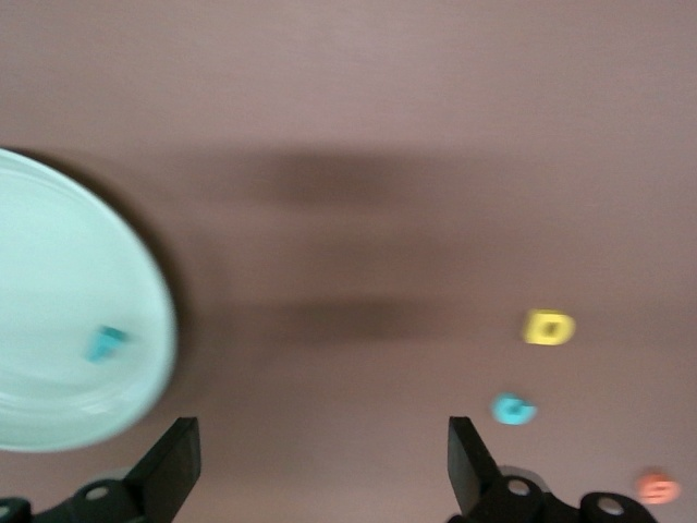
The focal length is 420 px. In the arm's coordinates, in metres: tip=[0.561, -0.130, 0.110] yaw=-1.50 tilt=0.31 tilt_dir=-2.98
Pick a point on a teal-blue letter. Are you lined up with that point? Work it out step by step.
Teal-blue letter: at (106, 343)
Where the gripper would land: (329, 292)
Offset right in the picture ≈ -0.143 m
Offset up in the picture ≈ -0.025 m
Picture right, in the arm's axes = (cos(yaw), sin(yaw)) = (cos(-1.50), sin(-1.50)) = (0.071, -0.997)
Picture up, in the arm's axes = (-sin(yaw), cos(yaw)) = (0.997, 0.071)
Move = offset right × picture right + offset up × picture up = -0.143 × (0.071, -0.997) + (-0.025) × (0.997, 0.071) = (-0.035, 0.141) m
Target = tip + move = (0.561, -0.130) + (-0.035, 0.141) = (0.526, 0.011) m
Distance to move = √((-0.035)² + 0.141²) = 0.145 m
Lined up (within 0.02 m)? 0.145 ≥ 0.02, so no
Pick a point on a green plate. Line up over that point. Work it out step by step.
Green plate: at (65, 294)
Where the gripper would land: (329, 292)
Offset right in the picture ≈ -0.163 m
Offset up in the picture ≈ 0.008 m
Picture right, in the arm's axes = (cos(yaw), sin(yaw)) = (cos(-1.50), sin(-1.50)) = (0.071, -0.997)
Picture up, in the arm's axes = (-sin(yaw), cos(yaw)) = (0.997, 0.071)
Move = offset right × picture right + offset up × picture up = -0.163 × (0.071, -0.997) + 0.008 × (0.997, 0.071) = (-0.004, 0.163) m
Target = tip + move = (0.561, -0.130) + (-0.004, 0.163) = (0.557, 0.033) m
Distance to move = √((-0.004)² + 0.163²) = 0.163 m
Lined up to begin with (within 0.02 m)? 0.163 ≥ 0.02, so no
